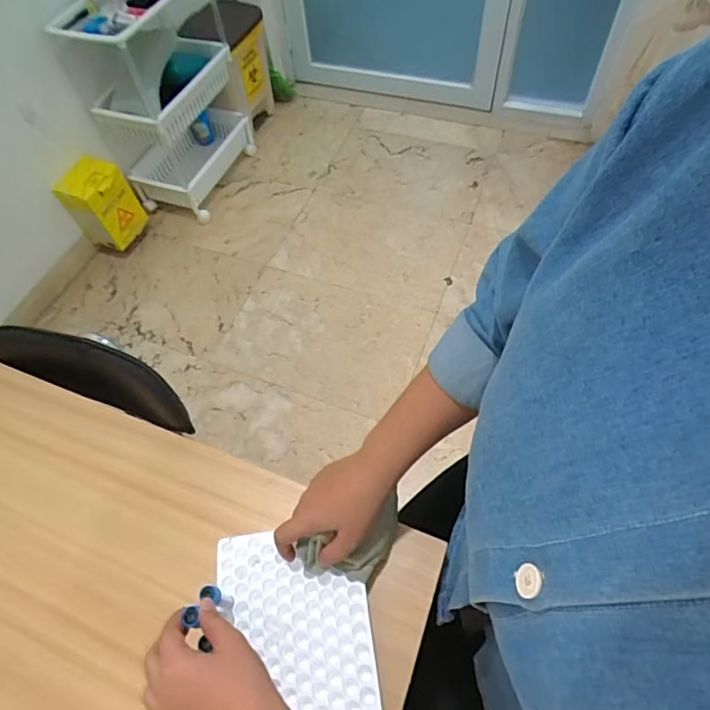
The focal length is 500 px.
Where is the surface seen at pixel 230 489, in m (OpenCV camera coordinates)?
(-0.140, 0.150, 0.561)

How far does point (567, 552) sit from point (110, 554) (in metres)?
0.49

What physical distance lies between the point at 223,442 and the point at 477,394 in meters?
1.07

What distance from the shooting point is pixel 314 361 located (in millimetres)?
1470

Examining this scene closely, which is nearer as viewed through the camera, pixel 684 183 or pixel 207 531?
pixel 684 183

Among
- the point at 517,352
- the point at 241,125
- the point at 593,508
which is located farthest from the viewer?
the point at 241,125

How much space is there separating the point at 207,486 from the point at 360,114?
5.809 ft

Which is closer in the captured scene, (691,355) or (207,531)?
(691,355)

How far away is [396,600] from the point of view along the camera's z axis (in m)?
0.50

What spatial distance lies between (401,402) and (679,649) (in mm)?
284

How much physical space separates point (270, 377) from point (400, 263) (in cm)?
57.1

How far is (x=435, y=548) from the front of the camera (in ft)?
1.72

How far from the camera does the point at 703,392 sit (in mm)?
192

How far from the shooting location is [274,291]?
159.9 cm

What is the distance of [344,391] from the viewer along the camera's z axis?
142.0cm

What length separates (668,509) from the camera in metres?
0.20

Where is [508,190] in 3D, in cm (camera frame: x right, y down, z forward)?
(52.1, -56.5, 169.6)

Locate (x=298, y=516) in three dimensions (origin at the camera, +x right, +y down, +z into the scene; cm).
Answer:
(-5.3, 15.0, 46.9)

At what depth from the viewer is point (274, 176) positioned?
1.87 metres

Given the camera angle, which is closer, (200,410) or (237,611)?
(237,611)

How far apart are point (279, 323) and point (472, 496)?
1303mm

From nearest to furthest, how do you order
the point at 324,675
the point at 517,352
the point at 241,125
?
1. the point at 517,352
2. the point at 324,675
3. the point at 241,125

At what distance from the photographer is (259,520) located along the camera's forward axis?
54.6cm
